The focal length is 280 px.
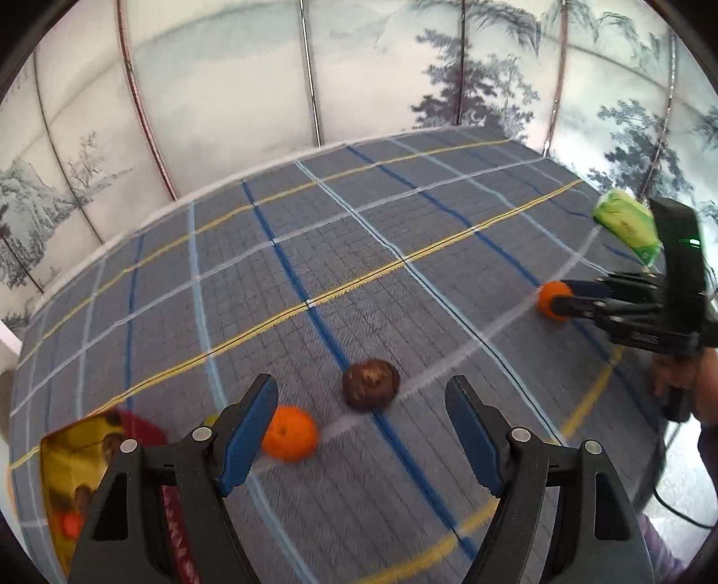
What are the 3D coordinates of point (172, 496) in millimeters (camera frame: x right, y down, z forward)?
(-133, 136, 126)

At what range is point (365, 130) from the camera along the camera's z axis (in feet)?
2.552

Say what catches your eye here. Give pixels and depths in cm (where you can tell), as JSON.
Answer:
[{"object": "green packet", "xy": [626, 223]}, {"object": "brown fruit", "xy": [370, 384], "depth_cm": 17.1}]

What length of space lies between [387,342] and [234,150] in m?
0.771

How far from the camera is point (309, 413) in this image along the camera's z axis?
18.2 centimetres

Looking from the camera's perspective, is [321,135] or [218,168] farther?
[321,135]

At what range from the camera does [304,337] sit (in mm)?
222

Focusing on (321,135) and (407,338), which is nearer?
(407,338)

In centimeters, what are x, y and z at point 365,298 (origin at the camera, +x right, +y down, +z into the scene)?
(0.5, -0.5, 24.4)

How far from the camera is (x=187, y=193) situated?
2.238ft

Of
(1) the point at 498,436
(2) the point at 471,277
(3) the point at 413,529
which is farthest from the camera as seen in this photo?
(2) the point at 471,277

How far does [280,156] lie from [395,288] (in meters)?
0.730

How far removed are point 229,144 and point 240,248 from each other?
0.580 meters

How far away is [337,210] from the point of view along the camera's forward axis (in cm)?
33.6

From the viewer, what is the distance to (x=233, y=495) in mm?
143

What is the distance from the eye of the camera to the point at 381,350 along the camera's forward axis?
0.694 ft

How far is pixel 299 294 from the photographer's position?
0.251 m

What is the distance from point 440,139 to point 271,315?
20.94 inches
